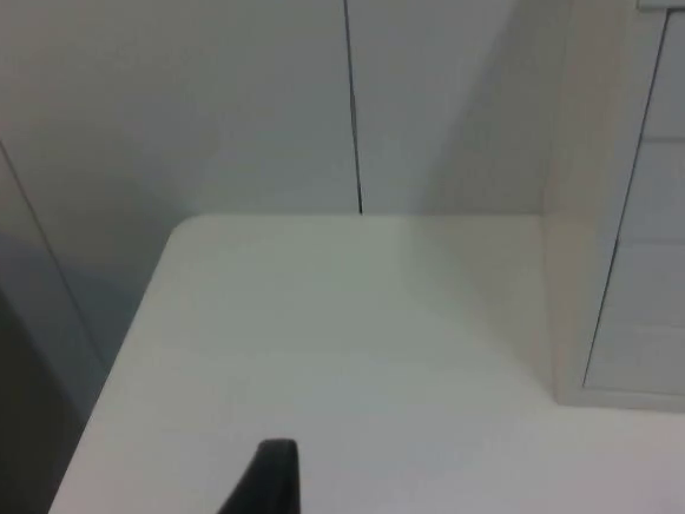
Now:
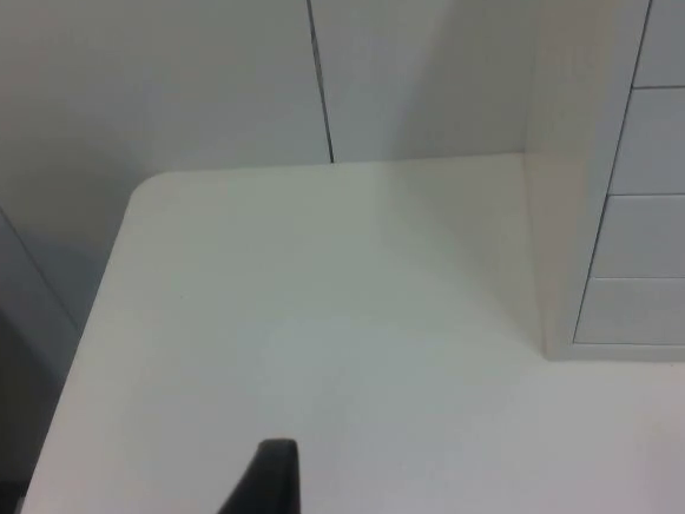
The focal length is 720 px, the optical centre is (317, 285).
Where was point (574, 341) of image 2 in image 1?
[584, 385]
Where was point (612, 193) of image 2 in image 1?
[621, 240]
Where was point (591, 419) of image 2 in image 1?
[598, 460]
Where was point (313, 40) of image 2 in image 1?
[351, 99]
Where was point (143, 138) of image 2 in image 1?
[186, 181]
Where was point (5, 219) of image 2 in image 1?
[49, 251]
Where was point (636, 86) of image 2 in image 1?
[644, 139]
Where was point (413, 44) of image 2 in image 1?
[443, 107]
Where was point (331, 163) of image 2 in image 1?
[360, 213]
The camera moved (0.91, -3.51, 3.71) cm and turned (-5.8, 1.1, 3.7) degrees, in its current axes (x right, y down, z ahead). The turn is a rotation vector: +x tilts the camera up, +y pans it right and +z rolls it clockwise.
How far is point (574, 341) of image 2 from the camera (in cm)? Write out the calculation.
In image 1: (584, 385)
Lens distortion: small
Without the rotation = (584, 385) rotated by (5.8, -1.1, -3.7) degrees = (570, 294)
Shift in y = 294 - 341 = -47 px
Pixels from centre = 294 - 285 = 9 px
Depth = (focal length * move down - pixels from centre * move ahead) / shift = (720 * (-3.51) - 9 * 3.71) / (-47) = (-2527.2 - 33.39) / (-47) = -2560.59 / (-47) = 54.5 cm
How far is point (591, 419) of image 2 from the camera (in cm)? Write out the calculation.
In image 1: (598, 460)
Lens distortion: small
Without the rotation = (598, 460) rotated by (5.8, -1.1, -3.7) degrees = (585, 366)
Shift in y = 366 - 419 = -53 px
Pixels from centre = 366 - 285 = 81 px
Depth = (focal length * move down - pixels from centre * move ahead) / shift = (720 * (-3.51) - 81 * 3.71) / (-53) = (-2527.2 - 300.51) / (-53) = -2827.71 / (-53) = 53.4 cm
